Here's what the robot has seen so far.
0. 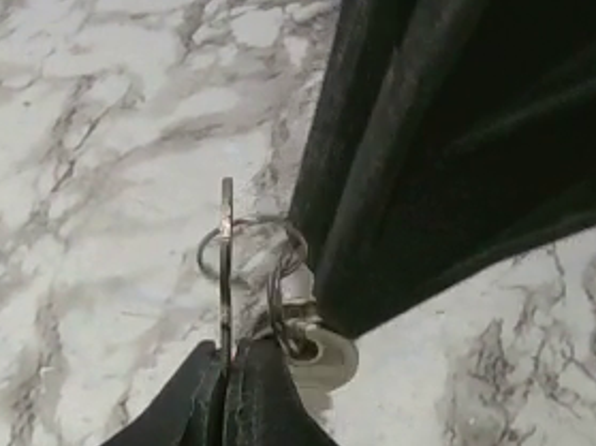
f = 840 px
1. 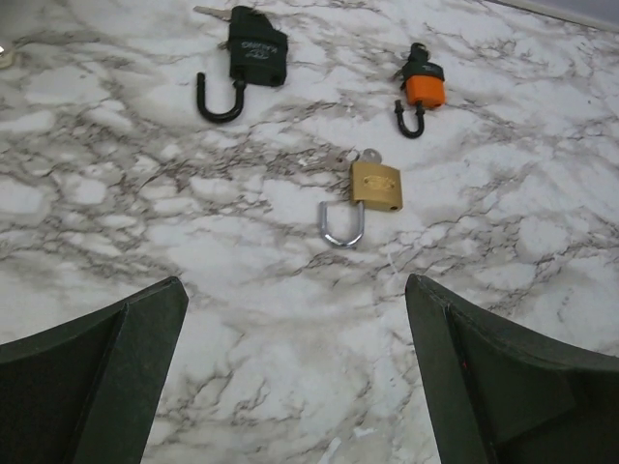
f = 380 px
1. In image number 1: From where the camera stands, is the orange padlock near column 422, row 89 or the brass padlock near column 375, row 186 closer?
brass padlock
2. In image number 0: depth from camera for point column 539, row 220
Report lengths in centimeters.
13.6
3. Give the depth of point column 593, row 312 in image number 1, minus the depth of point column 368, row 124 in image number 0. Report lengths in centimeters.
24.6
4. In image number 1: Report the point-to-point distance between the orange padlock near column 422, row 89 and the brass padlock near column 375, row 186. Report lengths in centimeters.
13.9
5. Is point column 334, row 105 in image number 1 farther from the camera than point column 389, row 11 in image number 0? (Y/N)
Y
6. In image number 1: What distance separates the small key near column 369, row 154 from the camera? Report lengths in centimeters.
36.7
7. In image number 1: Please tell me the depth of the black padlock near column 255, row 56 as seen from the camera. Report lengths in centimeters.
34.1
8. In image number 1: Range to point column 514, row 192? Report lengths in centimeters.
40.8
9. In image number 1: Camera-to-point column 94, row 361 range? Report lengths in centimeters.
8.6
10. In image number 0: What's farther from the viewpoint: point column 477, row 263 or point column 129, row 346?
point column 129, row 346
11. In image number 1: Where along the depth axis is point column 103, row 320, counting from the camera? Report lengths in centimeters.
9.5
